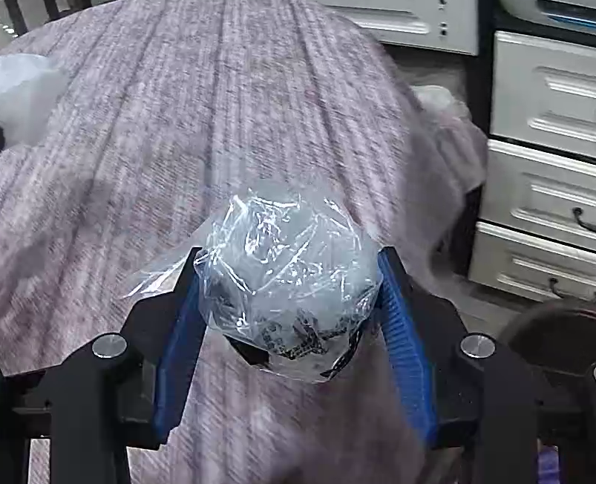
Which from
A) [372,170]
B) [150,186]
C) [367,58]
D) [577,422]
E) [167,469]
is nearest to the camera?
[577,422]

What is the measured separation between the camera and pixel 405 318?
0.315 feet

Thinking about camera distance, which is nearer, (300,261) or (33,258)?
(300,261)

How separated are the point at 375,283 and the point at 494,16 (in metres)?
0.549

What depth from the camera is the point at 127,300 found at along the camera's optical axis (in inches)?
8.31

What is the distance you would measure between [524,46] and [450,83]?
148mm

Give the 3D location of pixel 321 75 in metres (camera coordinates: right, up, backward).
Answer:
(0.017, 0.120, -0.316)

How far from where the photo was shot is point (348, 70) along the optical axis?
1.020 feet

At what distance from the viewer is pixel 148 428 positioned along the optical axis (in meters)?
0.069

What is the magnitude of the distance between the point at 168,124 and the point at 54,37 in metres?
0.409

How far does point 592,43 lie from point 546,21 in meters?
0.072

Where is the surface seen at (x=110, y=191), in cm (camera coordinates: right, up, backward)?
(-11.8, 2.8, -27.0)

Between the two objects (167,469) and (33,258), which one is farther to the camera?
(33,258)

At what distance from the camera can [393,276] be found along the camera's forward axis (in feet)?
0.367

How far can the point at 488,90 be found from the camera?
0.594 meters

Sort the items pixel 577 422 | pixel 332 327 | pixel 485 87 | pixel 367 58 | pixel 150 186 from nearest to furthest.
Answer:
pixel 577 422
pixel 332 327
pixel 150 186
pixel 367 58
pixel 485 87

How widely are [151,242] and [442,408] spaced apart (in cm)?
19.4

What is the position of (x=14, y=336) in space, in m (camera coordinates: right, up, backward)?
(-0.146, -0.057, -0.204)

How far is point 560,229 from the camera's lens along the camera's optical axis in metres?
0.670

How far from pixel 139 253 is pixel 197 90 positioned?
16.6 centimetres

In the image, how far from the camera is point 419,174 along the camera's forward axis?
25.8cm

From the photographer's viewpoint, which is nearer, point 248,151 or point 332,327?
point 332,327

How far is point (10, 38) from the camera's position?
3.906 feet
